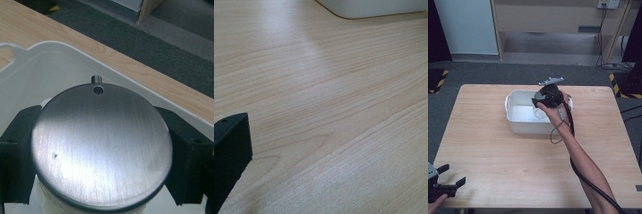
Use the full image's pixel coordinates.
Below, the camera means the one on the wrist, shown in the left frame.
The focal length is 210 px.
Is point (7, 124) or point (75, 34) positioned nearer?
point (7, 124)

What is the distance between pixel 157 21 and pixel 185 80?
0.541 m

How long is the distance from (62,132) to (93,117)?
0.011 meters

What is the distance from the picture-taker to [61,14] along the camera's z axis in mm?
1484

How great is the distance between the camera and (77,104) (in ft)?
0.228

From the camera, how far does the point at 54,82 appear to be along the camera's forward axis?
0.269 metres

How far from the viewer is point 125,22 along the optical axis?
1.505 m

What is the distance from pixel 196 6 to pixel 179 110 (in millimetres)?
1820

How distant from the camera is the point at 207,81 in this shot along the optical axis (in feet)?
4.217

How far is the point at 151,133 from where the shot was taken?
6.7cm

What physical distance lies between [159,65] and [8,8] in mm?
1033

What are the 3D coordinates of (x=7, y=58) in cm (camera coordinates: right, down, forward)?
(-16.5, -8.0, 33.0)

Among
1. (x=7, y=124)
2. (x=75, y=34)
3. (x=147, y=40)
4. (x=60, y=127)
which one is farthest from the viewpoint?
(x=147, y=40)

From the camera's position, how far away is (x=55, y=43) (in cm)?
22.8

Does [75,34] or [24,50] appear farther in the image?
[75,34]

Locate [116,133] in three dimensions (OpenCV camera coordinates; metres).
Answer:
(0.003, 0.008, 0.065)

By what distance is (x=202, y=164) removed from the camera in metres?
0.073
